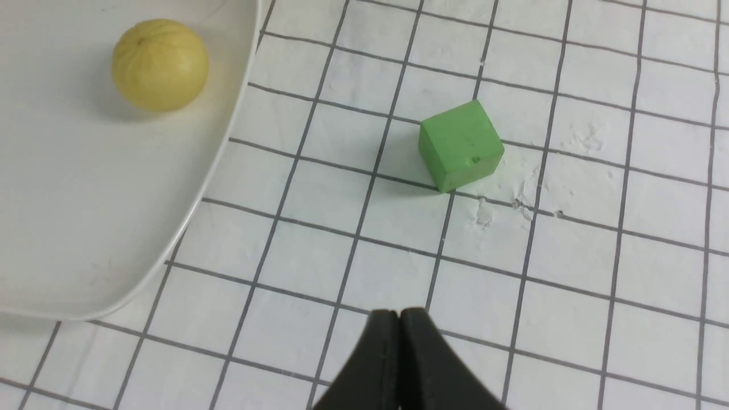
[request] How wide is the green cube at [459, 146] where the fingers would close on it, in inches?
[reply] 1.8 inches
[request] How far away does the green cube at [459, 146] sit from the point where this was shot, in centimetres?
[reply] 28.0 centimetres
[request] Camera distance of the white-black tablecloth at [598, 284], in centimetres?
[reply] 29.1 centimetres
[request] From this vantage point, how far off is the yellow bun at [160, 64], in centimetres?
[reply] 28.8 centimetres
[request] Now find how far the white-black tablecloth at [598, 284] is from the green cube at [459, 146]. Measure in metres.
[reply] 0.110 metres
